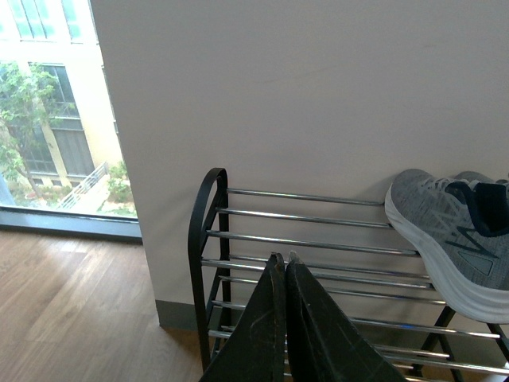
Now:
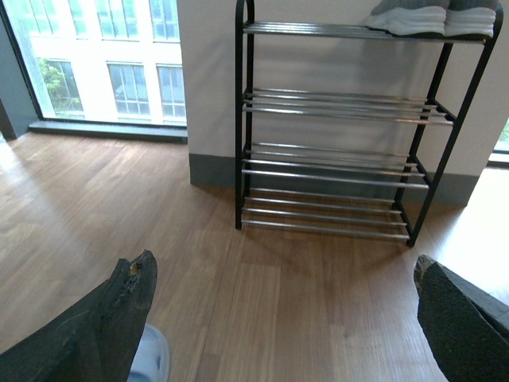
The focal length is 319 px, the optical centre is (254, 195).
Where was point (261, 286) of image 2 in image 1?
hidden
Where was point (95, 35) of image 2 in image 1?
[93, 41]
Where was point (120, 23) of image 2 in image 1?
hidden
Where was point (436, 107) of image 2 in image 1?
hidden
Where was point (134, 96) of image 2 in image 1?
hidden
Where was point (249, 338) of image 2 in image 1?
hidden
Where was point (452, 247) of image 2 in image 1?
hidden
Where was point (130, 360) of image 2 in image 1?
on the gripper
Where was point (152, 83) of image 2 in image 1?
hidden
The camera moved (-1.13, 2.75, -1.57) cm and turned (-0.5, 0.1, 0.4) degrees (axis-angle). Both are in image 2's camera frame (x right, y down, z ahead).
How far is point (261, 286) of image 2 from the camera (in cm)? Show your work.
Match in image 1: hidden, so can't triangulate
Estimated depth ~ 74.7 cm
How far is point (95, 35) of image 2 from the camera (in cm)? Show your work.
Match in image 1: (93, 41)
Lens distortion: small
Without the rotation = (93, 41) rotated by (0.5, -0.1, -0.4) degrees = (91, 39)
Disparity in x = 91 - 95 = -4 px, too small to triangulate
Estimated depth ~ 139.5 cm
